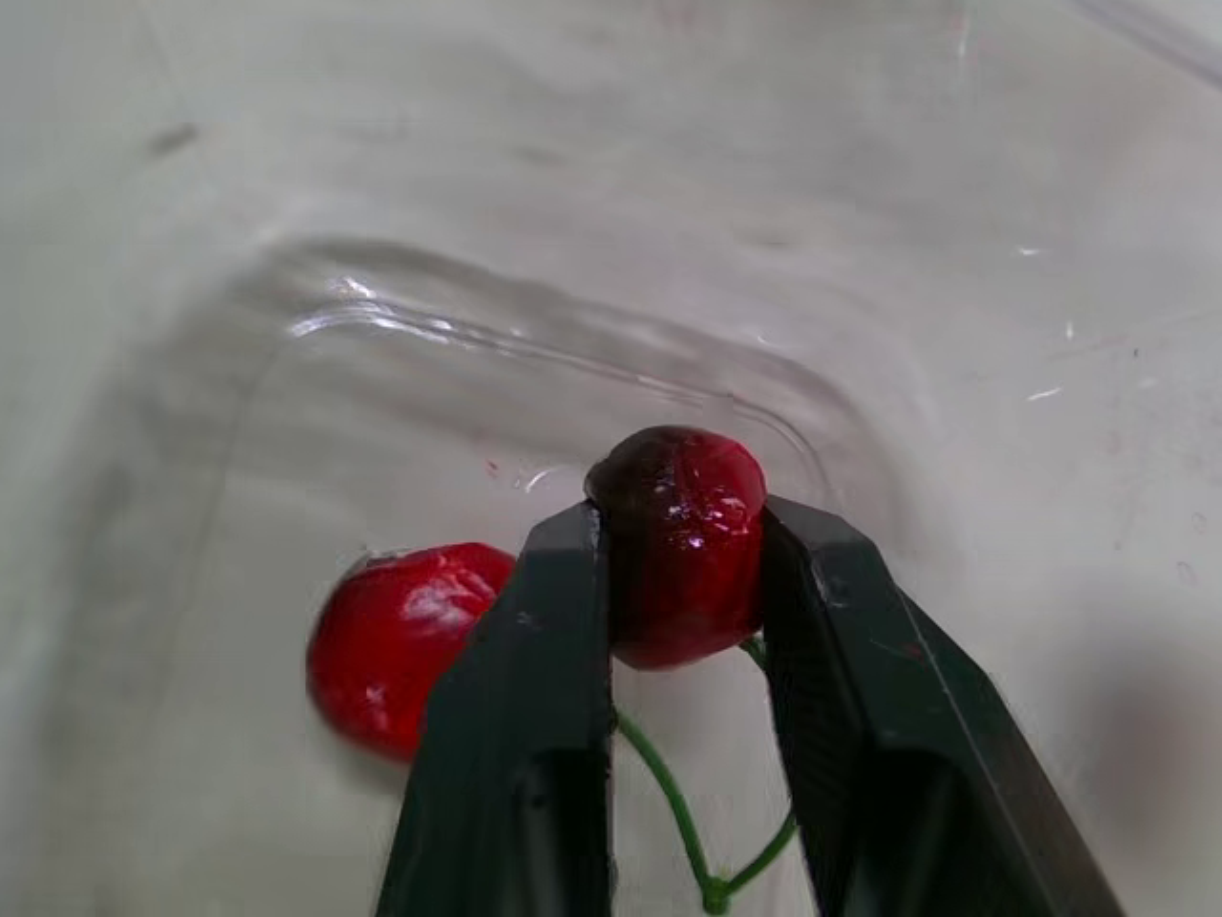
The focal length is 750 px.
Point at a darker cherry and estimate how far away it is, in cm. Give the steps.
Pixel: (676, 556)
Opposite edges: (666, 427), (703, 657)
Size in pixels = sqrt((703 - 666)^2 + (657 - 427)^2) = 233 px
Physical size ≈ 2.9 cm
Distance from the camera = focal length * physical size / size in pixels = 750 * 2.9 / 233 = 9.3 cm
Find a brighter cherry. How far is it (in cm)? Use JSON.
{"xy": [407, 640], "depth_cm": 10.5}
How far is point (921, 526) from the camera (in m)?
0.137
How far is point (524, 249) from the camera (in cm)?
12.6
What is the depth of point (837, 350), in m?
0.138
